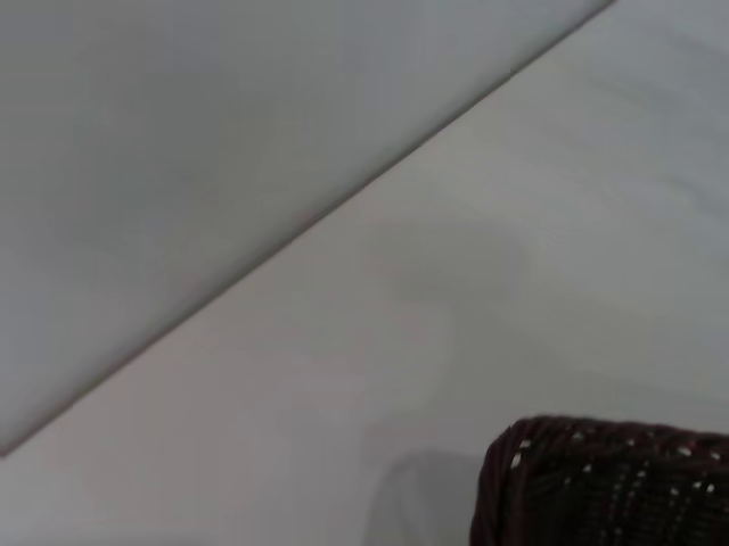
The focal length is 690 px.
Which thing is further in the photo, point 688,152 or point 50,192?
point 688,152

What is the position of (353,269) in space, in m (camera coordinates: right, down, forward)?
(-0.002, -0.004, 0.418)

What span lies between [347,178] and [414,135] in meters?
0.070

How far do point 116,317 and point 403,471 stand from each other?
0.168 metres

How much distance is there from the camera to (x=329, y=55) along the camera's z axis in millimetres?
367

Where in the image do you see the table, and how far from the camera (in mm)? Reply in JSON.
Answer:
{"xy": [547, 251], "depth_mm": 430}

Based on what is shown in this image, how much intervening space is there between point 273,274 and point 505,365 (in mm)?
144

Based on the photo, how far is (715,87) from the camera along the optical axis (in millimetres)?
543

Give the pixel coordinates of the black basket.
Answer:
(604, 484)

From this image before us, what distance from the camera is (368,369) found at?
37.7 cm

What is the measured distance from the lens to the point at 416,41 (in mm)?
423

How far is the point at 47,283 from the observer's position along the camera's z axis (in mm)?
314

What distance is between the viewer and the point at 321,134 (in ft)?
1.331

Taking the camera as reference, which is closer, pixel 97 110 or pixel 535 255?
pixel 97 110

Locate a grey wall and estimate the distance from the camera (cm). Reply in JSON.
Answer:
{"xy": [183, 137], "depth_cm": 32.1}

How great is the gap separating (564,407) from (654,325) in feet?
0.270

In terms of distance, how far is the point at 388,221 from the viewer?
44.1 centimetres

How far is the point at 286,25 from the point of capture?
32.7 cm

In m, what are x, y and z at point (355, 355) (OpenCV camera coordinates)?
(-0.001, 0.044, 0.382)
